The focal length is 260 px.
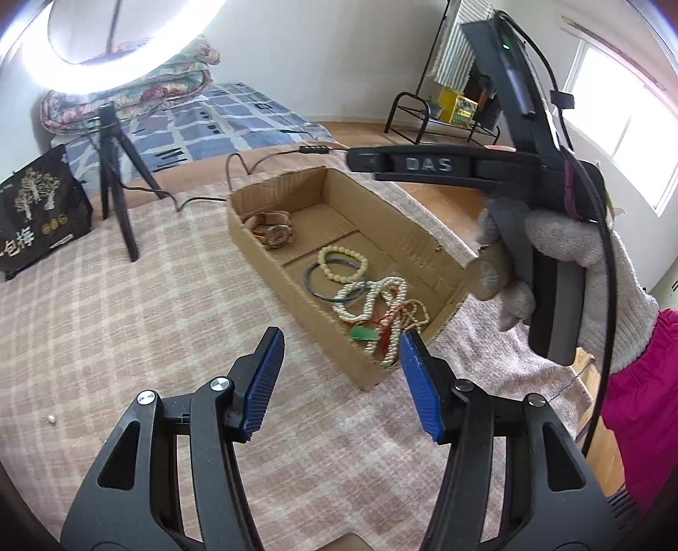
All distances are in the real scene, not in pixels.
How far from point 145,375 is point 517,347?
0.447 meters

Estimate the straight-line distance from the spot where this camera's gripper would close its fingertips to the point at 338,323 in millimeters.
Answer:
131

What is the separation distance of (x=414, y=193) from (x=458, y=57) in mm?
1262

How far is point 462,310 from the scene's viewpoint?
31.5cm

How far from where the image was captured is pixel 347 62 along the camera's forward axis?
1.381 meters

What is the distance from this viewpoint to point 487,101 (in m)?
1.678

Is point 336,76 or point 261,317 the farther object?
point 336,76

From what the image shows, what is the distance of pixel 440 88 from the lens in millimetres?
1645

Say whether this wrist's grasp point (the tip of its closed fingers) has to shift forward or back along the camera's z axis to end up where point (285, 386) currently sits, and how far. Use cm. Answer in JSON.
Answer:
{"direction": "forward", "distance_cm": 8.0}

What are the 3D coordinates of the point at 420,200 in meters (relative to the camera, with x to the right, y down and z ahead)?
(0.384, -0.319, 1.170)

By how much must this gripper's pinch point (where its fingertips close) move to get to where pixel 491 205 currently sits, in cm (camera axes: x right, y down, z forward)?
(9.3, -7.3, 0.8)

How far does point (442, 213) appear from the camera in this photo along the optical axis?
114.1 cm

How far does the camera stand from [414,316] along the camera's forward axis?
0.282 meters

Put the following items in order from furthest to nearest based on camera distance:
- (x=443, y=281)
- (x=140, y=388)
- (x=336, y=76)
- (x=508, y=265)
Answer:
(x=336, y=76), (x=443, y=281), (x=140, y=388), (x=508, y=265)

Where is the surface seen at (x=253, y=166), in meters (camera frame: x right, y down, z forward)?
(-0.160, -0.187, 0.441)

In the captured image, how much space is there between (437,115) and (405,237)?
1859mm

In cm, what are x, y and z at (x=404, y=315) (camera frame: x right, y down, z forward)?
(7.1, 5.3, 27.8)

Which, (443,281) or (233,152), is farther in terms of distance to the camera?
(233,152)

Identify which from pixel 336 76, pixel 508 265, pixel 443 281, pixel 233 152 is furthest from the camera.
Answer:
pixel 336 76

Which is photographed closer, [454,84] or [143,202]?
[143,202]

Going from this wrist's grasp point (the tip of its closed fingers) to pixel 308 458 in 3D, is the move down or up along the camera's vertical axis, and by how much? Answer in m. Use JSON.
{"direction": "down", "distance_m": 0.122}

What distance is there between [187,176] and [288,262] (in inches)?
10.67

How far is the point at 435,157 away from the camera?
0.107m

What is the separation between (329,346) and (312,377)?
0.107 ft

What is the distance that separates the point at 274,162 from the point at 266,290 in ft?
0.987

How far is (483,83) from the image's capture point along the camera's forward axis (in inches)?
57.98

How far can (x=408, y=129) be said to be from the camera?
195.5cm
